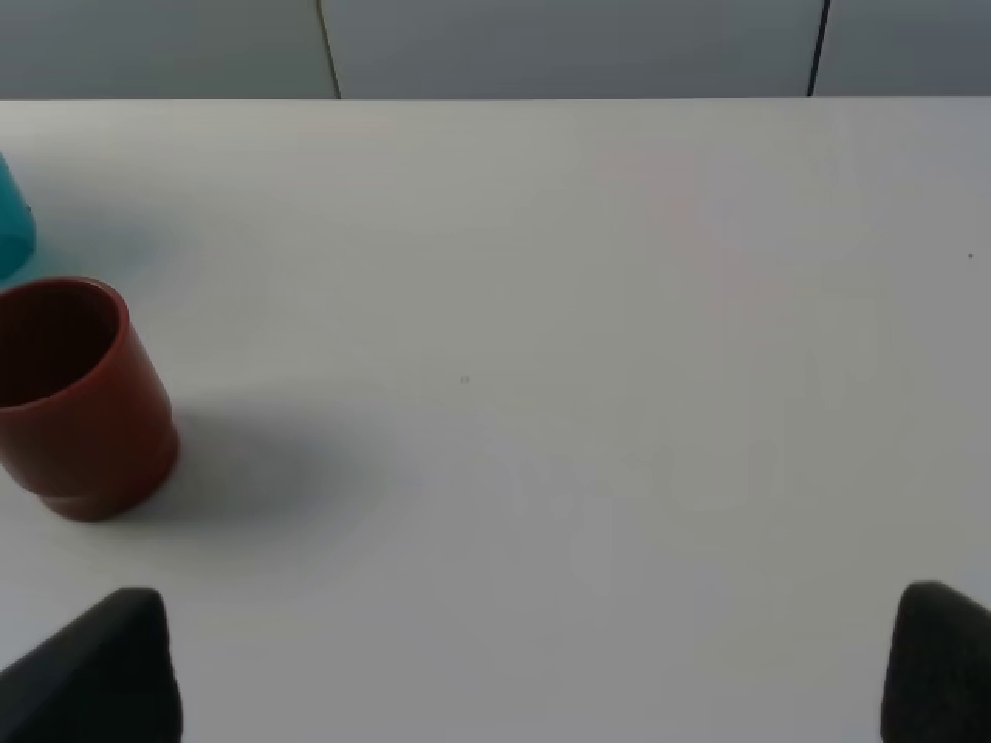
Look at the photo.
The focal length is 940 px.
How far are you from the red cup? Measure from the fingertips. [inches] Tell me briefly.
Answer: roughly 11.5 inches
